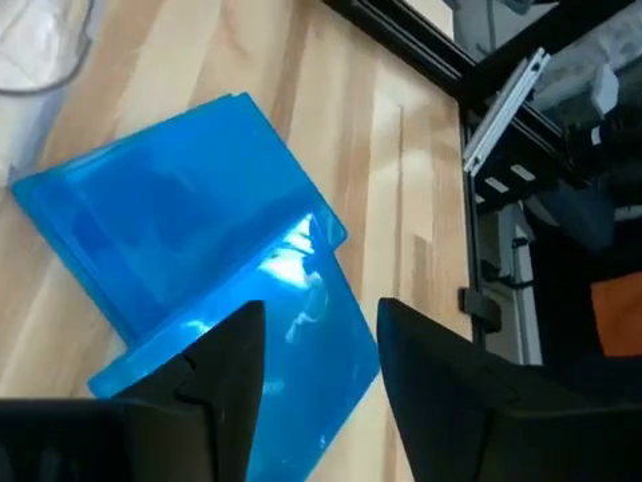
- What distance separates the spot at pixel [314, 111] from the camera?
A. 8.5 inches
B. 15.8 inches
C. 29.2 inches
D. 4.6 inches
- B
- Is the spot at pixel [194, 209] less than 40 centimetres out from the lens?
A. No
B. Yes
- B
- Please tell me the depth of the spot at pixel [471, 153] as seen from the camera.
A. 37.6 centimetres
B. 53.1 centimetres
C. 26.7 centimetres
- B
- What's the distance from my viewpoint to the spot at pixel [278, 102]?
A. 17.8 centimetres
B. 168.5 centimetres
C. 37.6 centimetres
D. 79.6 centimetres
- C
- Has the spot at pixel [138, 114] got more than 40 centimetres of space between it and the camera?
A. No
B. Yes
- A
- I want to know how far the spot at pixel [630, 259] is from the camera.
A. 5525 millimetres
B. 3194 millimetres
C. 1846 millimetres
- C
